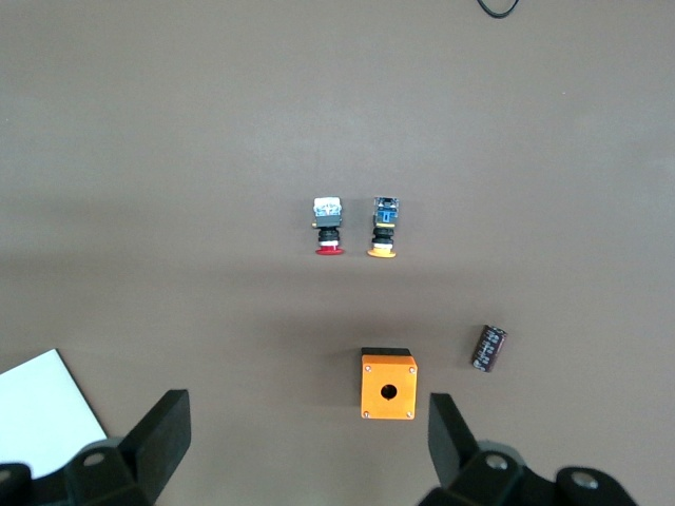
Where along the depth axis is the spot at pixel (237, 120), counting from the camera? Around 55.9cm
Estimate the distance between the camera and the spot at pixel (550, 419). Around 61.9cm
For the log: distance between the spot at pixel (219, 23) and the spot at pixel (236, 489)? Around 68.7cm
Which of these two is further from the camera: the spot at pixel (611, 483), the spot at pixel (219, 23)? The spot at pixel (219, 23)
